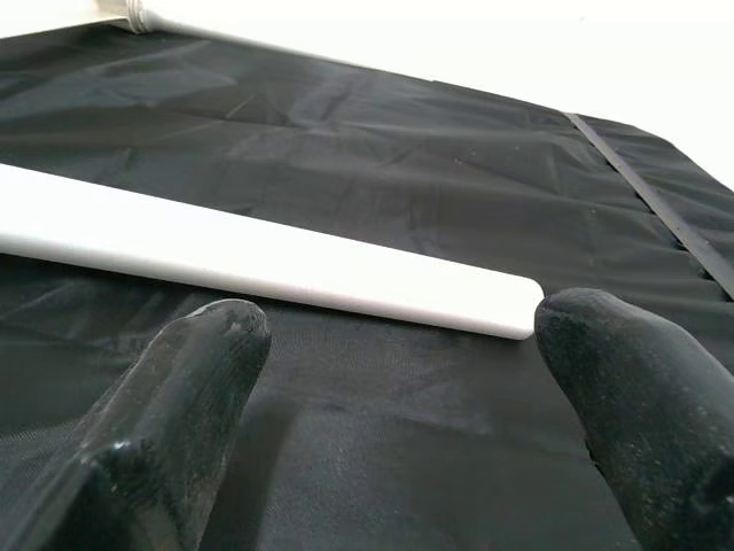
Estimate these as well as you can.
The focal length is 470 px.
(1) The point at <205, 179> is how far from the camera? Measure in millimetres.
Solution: 249
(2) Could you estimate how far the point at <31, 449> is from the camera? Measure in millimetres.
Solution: 116
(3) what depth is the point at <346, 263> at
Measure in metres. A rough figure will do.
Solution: 0.17
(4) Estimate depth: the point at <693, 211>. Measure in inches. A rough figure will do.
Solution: 13
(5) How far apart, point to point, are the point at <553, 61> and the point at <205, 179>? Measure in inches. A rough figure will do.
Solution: 19
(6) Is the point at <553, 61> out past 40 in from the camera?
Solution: No.
